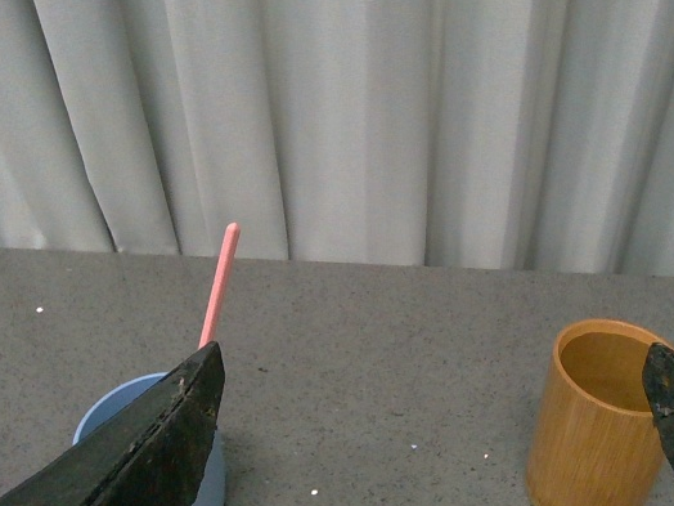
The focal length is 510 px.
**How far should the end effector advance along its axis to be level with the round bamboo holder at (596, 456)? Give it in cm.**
12.8

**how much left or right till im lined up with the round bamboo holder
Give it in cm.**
12.3 to the right

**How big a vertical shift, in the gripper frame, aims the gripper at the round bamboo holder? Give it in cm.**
20.0 down

